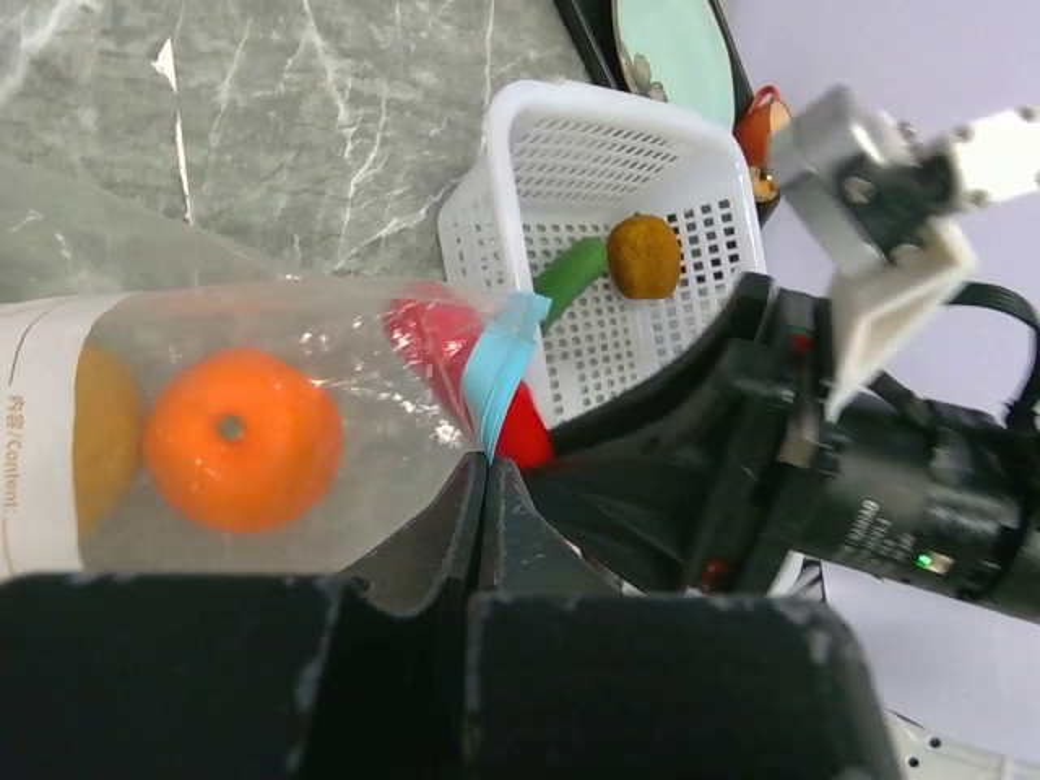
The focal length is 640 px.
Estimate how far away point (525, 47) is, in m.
0.477
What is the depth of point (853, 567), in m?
0.196
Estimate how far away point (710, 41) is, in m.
0.631
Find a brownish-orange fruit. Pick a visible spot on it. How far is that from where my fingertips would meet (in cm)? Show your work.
Where the fingertips would meet: at (492, 469), depth ≈ 14.9 cm
Brownish-orange fruit: at (644, 255), depth ≈ 47.7 cm
Ahead = object depth - fingertip depth = 47.7 - 14.9 = 32.8 cm
Right of the fingertips ≈ 10.1 cm
Down from the fingertips ≈ -12.1 cm
Straight-line distance = sqrt(ahead^2 + right^2 + down^2) = sqrt(32.8^2 + 10.1^2 + (-12.1)^2) = 36.4 cm
